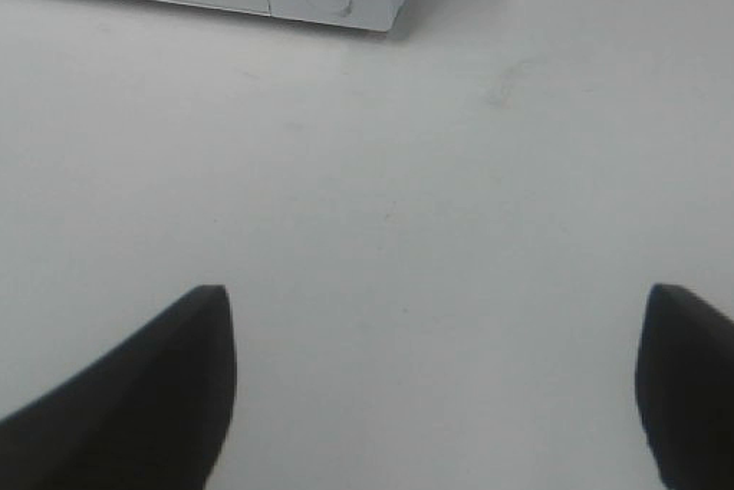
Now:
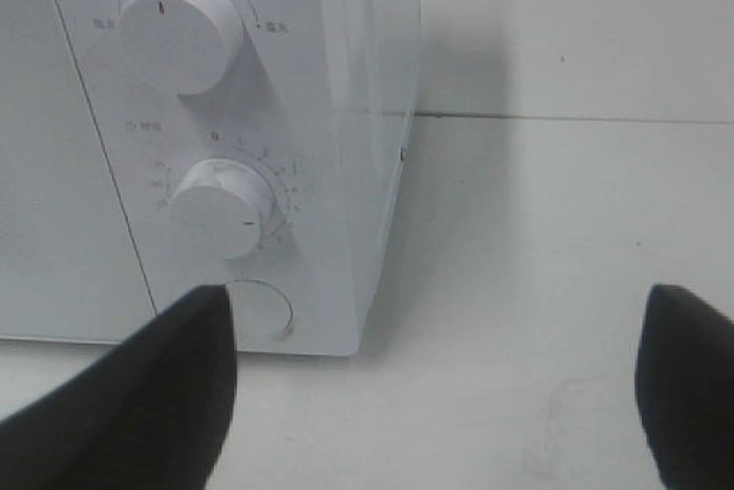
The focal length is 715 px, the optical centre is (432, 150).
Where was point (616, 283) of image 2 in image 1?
[572, 12]
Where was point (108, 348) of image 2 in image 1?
[233, 18]
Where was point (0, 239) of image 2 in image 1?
out of view
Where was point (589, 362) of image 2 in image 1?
[540, 53]
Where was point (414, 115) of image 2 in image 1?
out of view
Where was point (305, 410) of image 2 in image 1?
[356, 62]
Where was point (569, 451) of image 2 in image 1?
[514, 95]
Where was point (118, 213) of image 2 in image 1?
out of view
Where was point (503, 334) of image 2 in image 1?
[487, 34]
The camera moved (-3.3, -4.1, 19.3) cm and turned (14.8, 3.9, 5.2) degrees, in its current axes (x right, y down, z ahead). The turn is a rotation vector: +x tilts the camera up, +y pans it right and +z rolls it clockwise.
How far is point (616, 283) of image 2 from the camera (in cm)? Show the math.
Same point in image 1: (572, 12)
Lens distortion: small
Without the rotation = (572, 12) rotated by (-14.8, -3.9, -5.2) degrees = (515, 189)
Parallax in x = 515 - 616 = -101 px
Pixels from centre = 515 - 432 = 83 px
Depth = (focal length * move right - pixels from centre * move ahead) / parallax = (715 * (-3.3) - 83 * 19.3) / (-101) = (-2359.5 - 1601.9) / (-101) = -3961.4 / (-101) = 39.2 cm
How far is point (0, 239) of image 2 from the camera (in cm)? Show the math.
Same point in image 1: out of view, so can't triangulate
Depth ~ 31.7 cm
